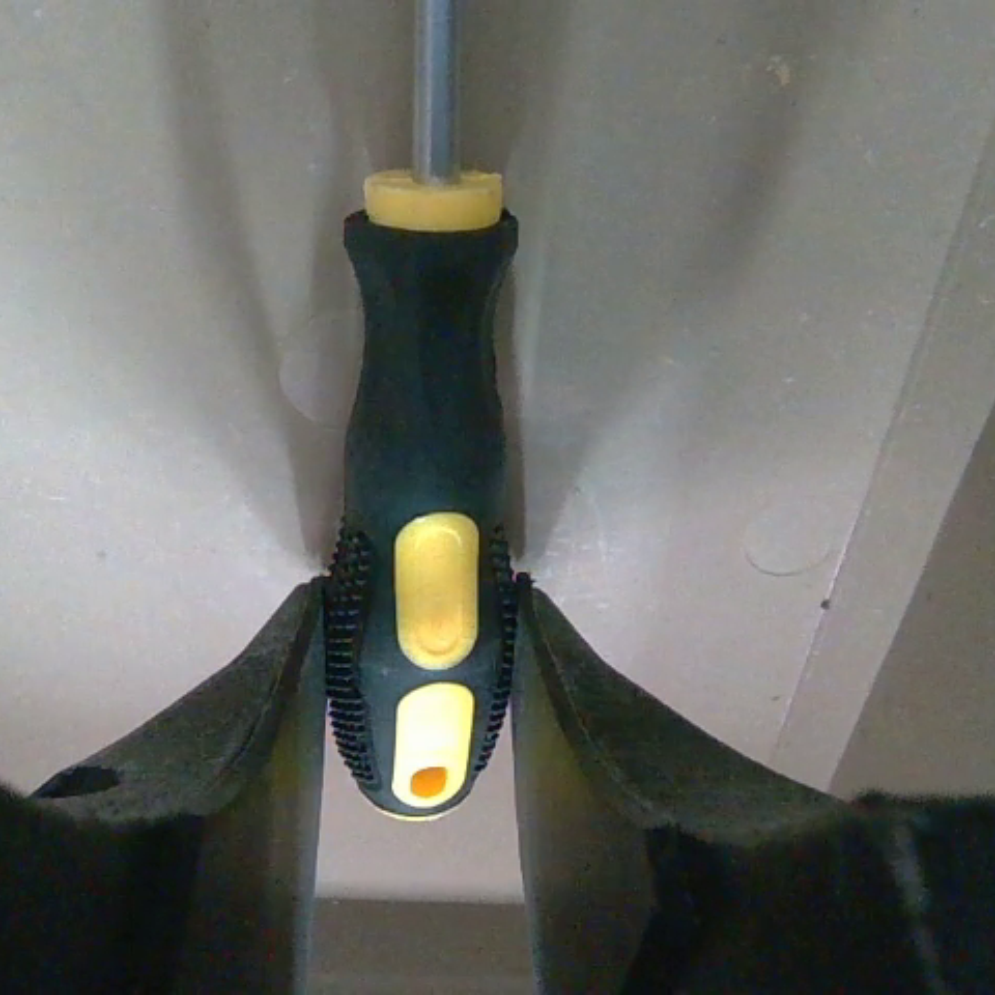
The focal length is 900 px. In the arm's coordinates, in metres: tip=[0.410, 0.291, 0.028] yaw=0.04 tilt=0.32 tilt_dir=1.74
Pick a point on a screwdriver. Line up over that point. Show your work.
Screwdriver: at (421, 581)
Going straight down, the gripper lands at: (423, 599)
Offset right in the image ~ 0.001 m
Offset up in the image ~ 0.017 m
Image right, in the arm's axes = (cos(yaw), sin(yaw)) = (cos(0.04), sin(0.04)) = (0.999, 0.040)
Image up, in the arm's axes = (-sin(yaw), cos(yaw)) = (-0.040, 0.999)
Move = offset right * image right + offset up * image up = 0.001 * (0.999, 0.040) + 0.017 * (-0.040, 0.999) = (0.000, 0.017) m
New position = tip + move = (0.410, 0.291) + (0.000, 0.017) = (0.410, 0.308) m
Length of the move = sqrt(0.000**2 + 0.017**2) = 0.017 m
Lined up before moving (within 0.02 m)? 0.017 < 0.02, so yes
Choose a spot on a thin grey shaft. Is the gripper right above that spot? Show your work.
Thin grey shaft: at (428, 83)
Going straight down, the gripper lands at: (423, 599)
Offset right in the image ~ 0.001 m
Offset up in the image ~ 0.078 m
Image right, in the arm's axes = (cos(yaw), sin(yaw)) = (cos(0.04), sin(0.04)) = (0.999, 0.040)
Image up, in the arm's axes = (-sin(yaw), cos(yaw)) = (-0.040, 0.999)
Move = offset right * image right + offset up * image up = 0.001 * (0.999, 0.040) + 0.078 * (-0.040, 0.999) = (-0.002, 0.078) m
New position = tip + move = (0.410, 0.291) + (-0.002, 0.078) = (0.408, 0.369) m
Length of the move = sqrt((-0.002)**2 + 0.078**2) = 0.078 m
Lined up (within 0.02 m)? 0.078 >= 0.02, so no
